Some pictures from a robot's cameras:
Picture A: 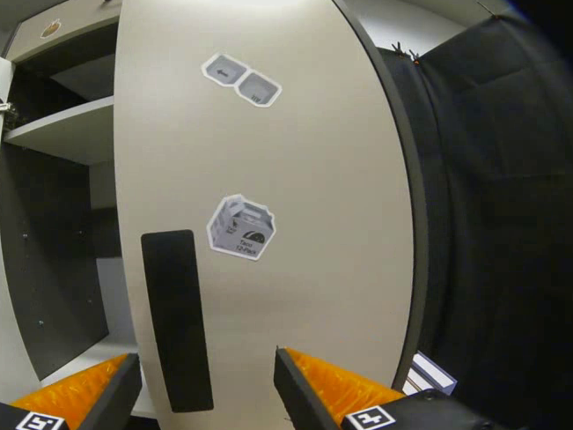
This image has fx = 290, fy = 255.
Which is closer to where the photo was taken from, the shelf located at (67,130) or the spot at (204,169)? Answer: the spot at (204,169)
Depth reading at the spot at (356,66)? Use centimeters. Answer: 21.9 centimetres
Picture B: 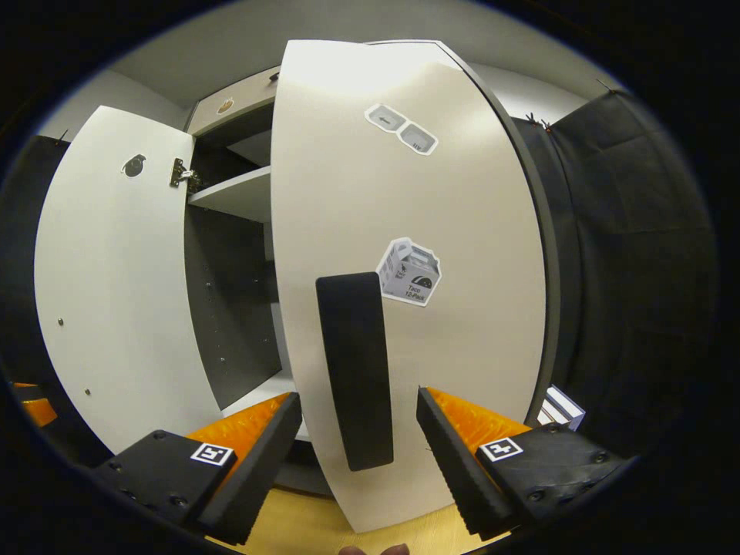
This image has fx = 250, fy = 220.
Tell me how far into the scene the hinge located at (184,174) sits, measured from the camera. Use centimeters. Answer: 30.0 centimetres
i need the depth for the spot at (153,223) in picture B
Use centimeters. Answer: 25.2 centimetres
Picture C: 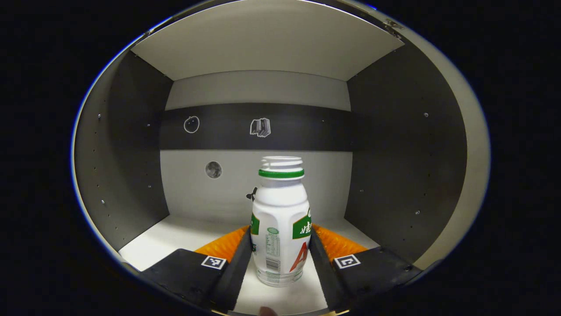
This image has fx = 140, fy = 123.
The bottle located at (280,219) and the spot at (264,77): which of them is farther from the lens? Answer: the spot at (264,77)
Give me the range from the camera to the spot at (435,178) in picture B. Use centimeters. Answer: 18.8 centimetres
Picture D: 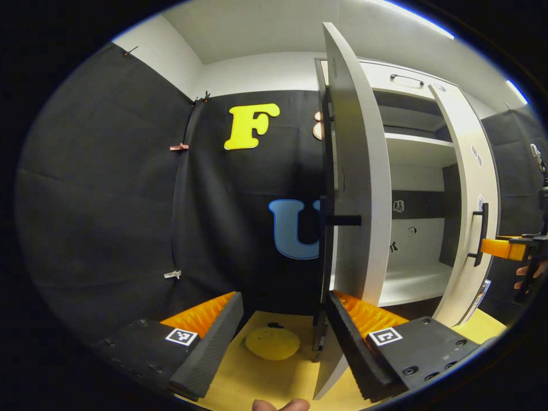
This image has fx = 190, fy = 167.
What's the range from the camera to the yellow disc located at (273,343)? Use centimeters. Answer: 47.7 centimetres
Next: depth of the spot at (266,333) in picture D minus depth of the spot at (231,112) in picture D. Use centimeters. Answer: -35.8 centimetres
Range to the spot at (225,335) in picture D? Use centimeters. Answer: 8.6 centimetres
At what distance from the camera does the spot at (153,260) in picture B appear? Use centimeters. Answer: 25.5 centimetres
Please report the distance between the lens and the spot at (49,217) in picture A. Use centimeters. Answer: 36.4 centimetres
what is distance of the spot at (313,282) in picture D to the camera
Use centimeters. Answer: 82.1 centimetres
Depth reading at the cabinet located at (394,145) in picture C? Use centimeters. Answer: 17.4 centimetres
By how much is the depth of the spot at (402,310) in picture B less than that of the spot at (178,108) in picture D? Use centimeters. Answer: 57.2 centimetres
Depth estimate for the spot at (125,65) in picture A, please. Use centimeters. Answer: 16.6 centimetres
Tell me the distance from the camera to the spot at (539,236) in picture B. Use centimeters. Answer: 19.8 centimetres
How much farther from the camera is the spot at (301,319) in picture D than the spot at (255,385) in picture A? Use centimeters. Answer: 56.7 centimetres
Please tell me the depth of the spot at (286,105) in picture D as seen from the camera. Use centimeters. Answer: 87.1 centimetres
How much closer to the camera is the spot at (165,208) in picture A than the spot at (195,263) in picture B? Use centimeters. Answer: 18.2 centimetres
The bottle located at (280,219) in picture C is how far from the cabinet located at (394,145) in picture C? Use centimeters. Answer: 22.0 centimetres
